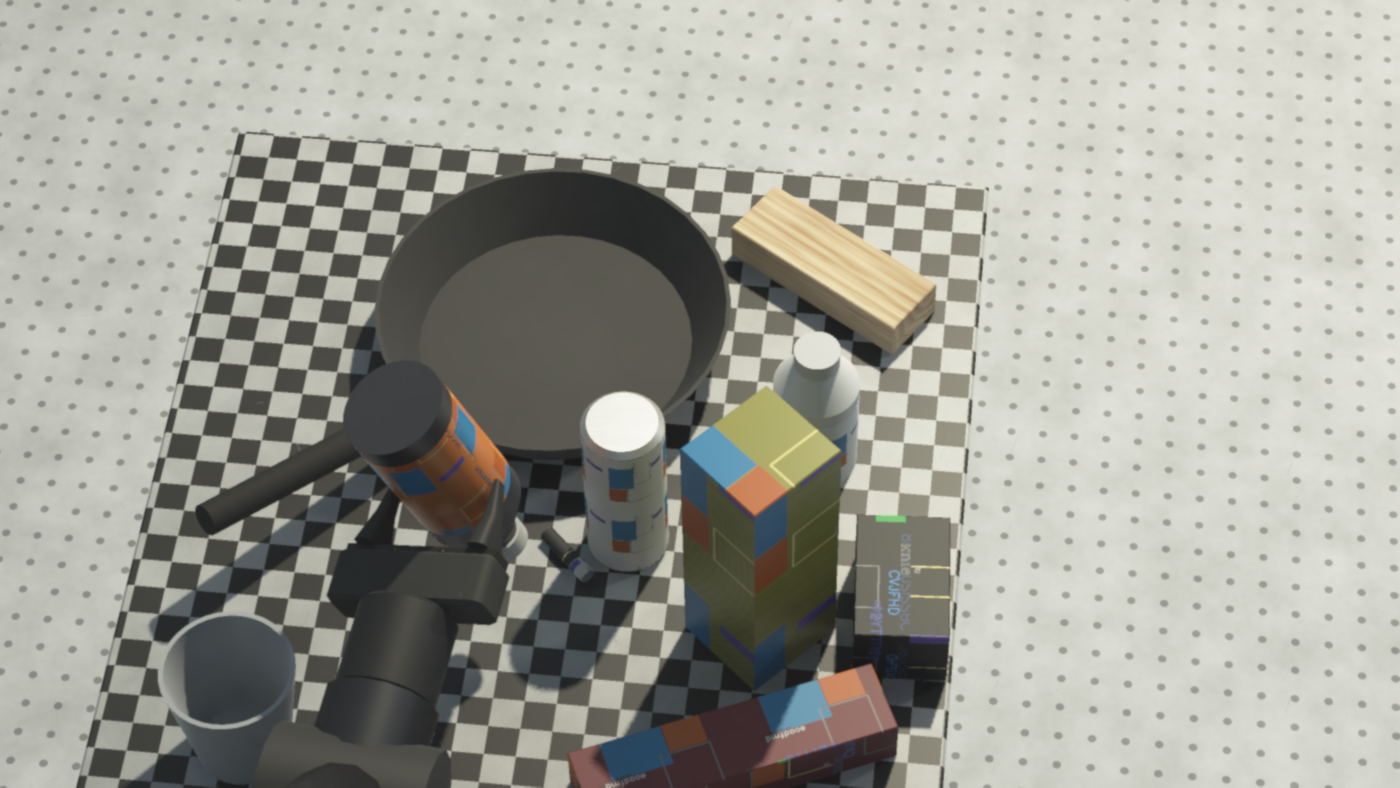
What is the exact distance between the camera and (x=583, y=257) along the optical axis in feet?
7.744

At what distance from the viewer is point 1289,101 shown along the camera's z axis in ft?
10.799

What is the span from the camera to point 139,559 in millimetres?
2222

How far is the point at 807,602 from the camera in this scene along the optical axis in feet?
6.977

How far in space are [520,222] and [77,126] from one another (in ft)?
3.456

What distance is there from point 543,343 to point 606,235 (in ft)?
0.328

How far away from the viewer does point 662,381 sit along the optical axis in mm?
2296

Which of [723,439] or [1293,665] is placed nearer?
[723,439]

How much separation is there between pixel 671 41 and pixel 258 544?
4.049 feet

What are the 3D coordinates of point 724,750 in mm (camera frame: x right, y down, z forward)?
(15, 219, 2090)

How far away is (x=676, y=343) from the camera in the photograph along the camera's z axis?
2.315 metres

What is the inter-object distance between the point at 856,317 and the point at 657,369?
0.140 metres

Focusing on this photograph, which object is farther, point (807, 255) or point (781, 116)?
point (781, 116)

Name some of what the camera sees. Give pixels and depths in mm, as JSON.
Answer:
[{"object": "battery", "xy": [567, 554], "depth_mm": 2207}]

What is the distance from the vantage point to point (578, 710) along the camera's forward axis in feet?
7.053

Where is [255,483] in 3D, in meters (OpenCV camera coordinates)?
(-0.284, 0.057, 2.173)

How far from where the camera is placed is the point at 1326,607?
9.676ft

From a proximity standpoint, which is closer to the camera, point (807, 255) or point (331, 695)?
point (331, 695)
